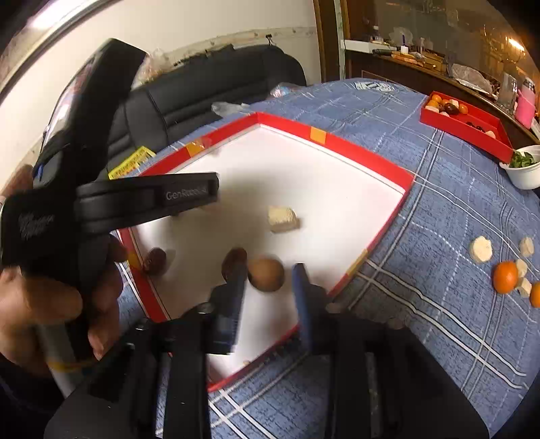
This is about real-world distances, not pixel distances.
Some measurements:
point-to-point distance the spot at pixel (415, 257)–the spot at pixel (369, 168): 0.115 m
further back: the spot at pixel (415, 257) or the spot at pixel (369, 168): the spot at pixel (369, 168)
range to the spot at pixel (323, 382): 0.102 m
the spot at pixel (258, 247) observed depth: 0.174 m
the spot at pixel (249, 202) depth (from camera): 0.209 m
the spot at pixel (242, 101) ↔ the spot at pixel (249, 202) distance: 1.030 m
